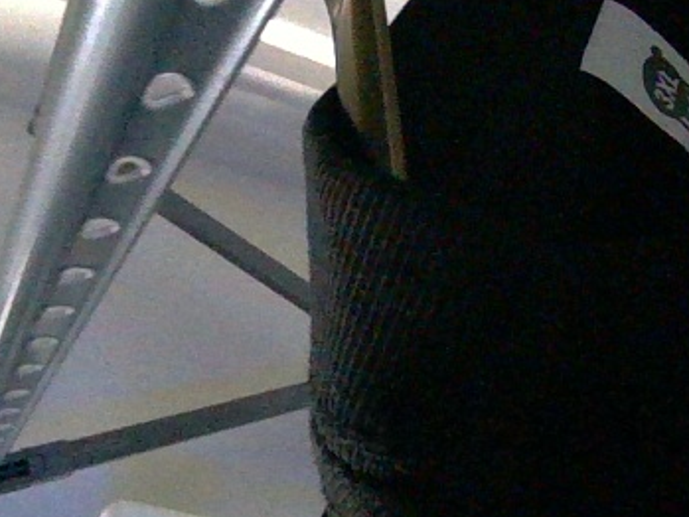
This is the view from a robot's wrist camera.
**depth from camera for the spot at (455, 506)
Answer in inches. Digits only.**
2.7

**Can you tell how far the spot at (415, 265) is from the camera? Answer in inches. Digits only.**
2.6

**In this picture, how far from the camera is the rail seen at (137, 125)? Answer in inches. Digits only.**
10.7

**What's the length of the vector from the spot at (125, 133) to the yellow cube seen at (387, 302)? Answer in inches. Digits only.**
Not in the image

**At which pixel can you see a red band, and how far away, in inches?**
No red band in this image

